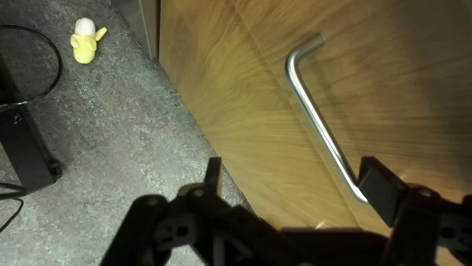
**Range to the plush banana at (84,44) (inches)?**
28.3 in

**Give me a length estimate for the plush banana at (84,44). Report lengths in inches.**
4.5 in

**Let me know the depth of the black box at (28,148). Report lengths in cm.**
65.3 cm

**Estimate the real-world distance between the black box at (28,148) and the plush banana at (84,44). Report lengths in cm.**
29.5 cm

